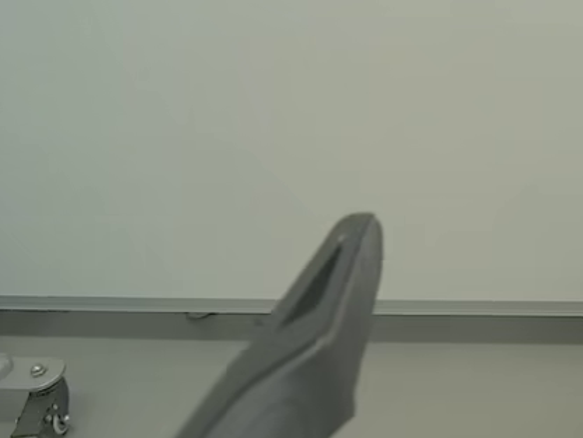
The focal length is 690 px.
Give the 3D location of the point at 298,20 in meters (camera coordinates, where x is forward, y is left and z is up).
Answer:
(0.655, -0.007, 0.185)

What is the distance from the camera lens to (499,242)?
71.4 cm

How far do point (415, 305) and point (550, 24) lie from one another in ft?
1.17

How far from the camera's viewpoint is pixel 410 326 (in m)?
0.86

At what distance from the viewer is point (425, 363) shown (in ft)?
2.63

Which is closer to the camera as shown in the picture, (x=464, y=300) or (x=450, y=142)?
(x=450, y=142)

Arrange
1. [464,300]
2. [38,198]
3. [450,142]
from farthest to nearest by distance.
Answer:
1. [38,198]
2. [464,300]
3. [450,142]

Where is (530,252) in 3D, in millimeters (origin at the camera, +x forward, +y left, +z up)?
(709, -252, -38)

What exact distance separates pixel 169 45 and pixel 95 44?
7.4 cm

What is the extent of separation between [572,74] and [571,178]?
111 mm

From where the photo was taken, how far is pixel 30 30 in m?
0.74

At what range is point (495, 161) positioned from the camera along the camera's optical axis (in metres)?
0.67

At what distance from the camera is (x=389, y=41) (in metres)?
0.64

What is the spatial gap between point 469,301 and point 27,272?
0.52m

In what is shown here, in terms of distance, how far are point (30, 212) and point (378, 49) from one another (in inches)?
17.56

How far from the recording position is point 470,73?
0.63 m

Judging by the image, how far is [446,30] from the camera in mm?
616

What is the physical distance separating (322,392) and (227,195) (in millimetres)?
697

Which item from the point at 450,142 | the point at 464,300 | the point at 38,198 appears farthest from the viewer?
the point at 38,198

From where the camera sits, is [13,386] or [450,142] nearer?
[450,142]

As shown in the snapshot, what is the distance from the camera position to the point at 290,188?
75.4 centimetres

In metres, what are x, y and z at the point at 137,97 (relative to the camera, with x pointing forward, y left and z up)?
(0.749, 0.147, 0.123)

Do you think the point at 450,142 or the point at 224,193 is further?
the point at 224,193
